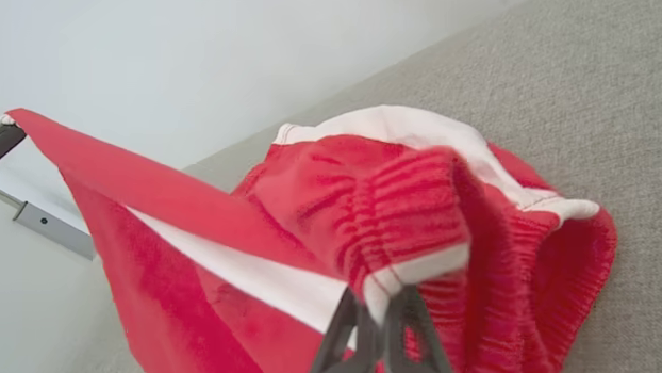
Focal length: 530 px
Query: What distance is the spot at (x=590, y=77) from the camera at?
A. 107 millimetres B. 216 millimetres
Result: B
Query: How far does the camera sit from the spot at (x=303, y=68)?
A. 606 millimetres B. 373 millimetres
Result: A
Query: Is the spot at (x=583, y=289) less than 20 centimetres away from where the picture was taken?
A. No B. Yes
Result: B
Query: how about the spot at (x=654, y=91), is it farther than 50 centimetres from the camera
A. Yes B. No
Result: B
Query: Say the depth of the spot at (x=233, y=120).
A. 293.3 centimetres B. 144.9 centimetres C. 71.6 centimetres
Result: C
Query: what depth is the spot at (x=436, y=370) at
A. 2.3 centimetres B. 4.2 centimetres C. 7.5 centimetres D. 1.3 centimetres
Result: C
